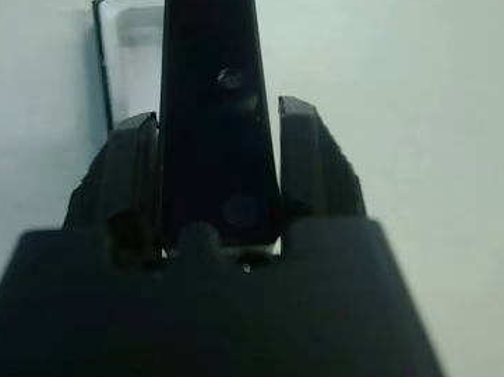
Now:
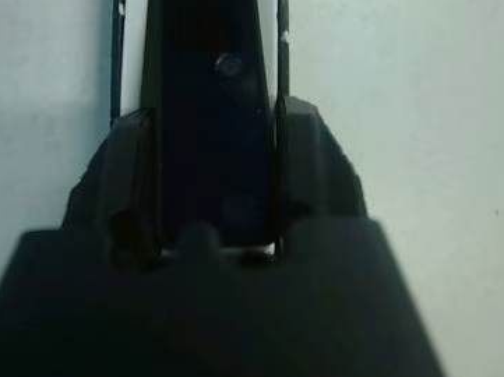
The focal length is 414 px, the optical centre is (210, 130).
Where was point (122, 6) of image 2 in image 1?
[103, 61]
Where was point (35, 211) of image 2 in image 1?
[55, 215]
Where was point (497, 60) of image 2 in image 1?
[363, 67]
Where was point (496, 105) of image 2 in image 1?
[369, 97]
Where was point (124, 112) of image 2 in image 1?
[116, 127]
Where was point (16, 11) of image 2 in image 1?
[25, 77]
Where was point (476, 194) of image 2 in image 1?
[368, 159]
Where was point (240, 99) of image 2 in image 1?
moved
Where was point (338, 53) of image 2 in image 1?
hidden
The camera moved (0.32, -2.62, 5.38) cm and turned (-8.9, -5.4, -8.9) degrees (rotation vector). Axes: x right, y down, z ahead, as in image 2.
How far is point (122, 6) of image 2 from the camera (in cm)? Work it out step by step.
In image 1: (103, 61)
Lens distortion: small
With the camera's turn undone = (103, 61) rotated by (8.9, 5.4, 8.9) degrees = (157, -19)
Shift in x = 157 - 122 = 35 px
Pixels from centre = 157 - 210 = -53 px
Depth = (focal length * move right - pixels from centre * move ahead) / shift = (414 * 0.32 - (-53) * 5.38) / 35 = (132.48 - (-285.14)) / 35 = 417.62 / 35 = 11.9 cm
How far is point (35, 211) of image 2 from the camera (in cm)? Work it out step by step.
In image 1: (55, 215)
Lens distortion: small
With the camera's turn undone = (55, 215) rotated by (8.9, 5.4, 8.9) degrees = (94, 127)
Shift in y = 127 - 211 = -84 px
Pixels from centre = 127 - 130 = -3 px
Depth = (focal length * move down - pixels from centre * move ahead) / shift = (414 * (-2.62) - (-3) * 5.38) / (-84) = (-1084.68 - (-16.14)) / (-84) = -1068.54 / (-84) = 12.7 cm
